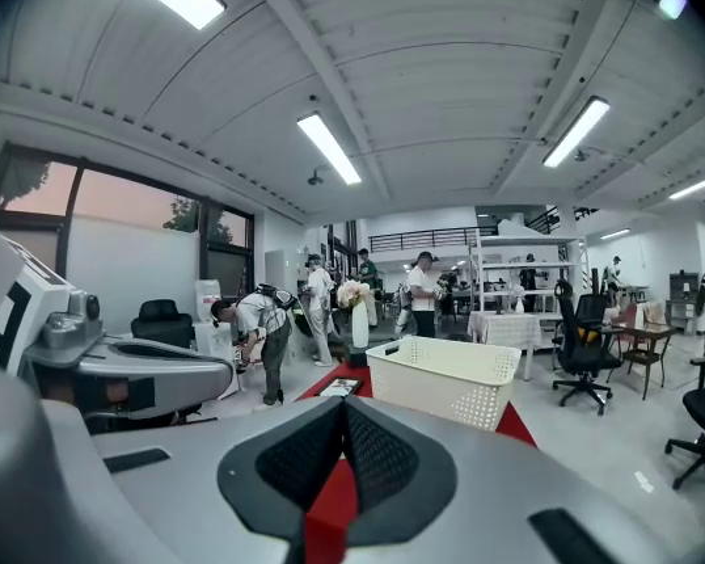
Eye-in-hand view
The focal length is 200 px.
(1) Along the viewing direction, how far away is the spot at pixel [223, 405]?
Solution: Maybe 1556 millimetres.
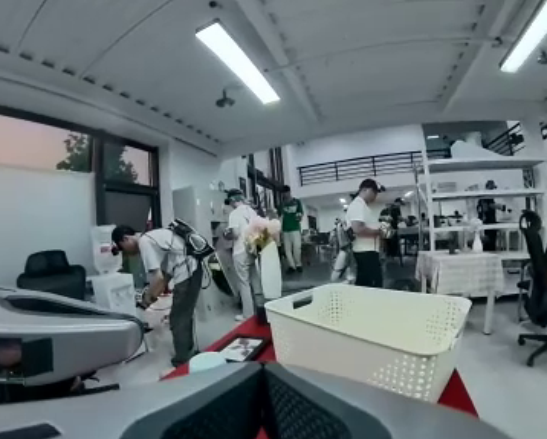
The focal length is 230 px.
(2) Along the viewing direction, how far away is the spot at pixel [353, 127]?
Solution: Maybe 3404 millimetres.
